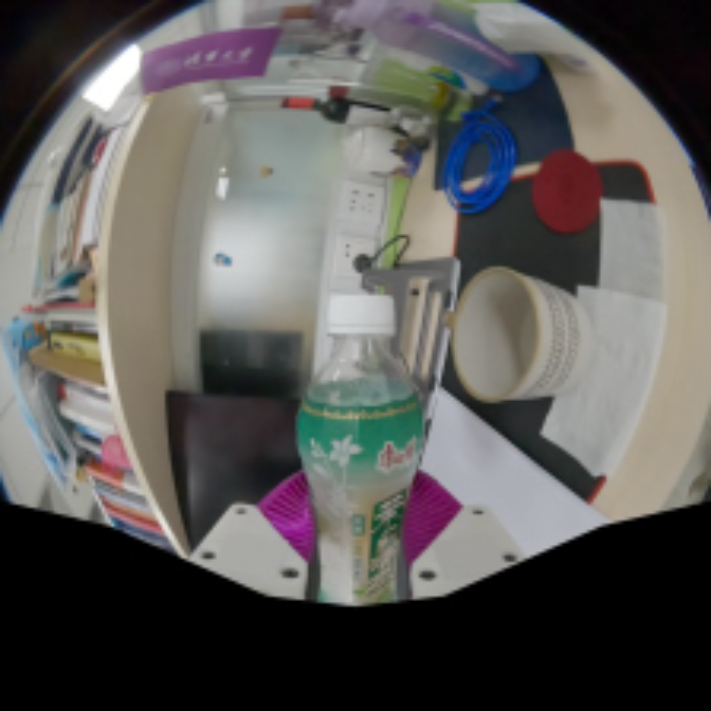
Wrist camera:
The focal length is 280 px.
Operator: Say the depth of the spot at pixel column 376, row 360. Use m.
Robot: I'd estimate 0.107 meters.
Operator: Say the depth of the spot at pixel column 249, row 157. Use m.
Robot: I'd estimate 0.427 meters.
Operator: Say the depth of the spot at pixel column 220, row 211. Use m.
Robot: I'd estimate 0.455 meters.
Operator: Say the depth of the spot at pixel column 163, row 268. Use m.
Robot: I'd estimate 0.414 meters.
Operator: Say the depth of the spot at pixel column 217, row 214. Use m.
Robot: I'd estimate 0.456 meters.
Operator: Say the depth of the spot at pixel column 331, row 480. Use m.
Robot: I'd estimate 0.101 meters.
